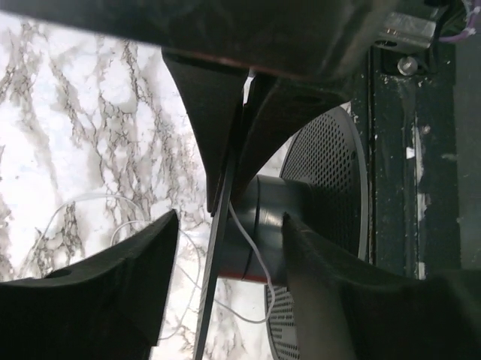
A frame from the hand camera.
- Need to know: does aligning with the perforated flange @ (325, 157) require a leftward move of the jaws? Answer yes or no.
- No.
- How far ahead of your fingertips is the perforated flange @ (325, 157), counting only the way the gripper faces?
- That'd be 0.050 metres.
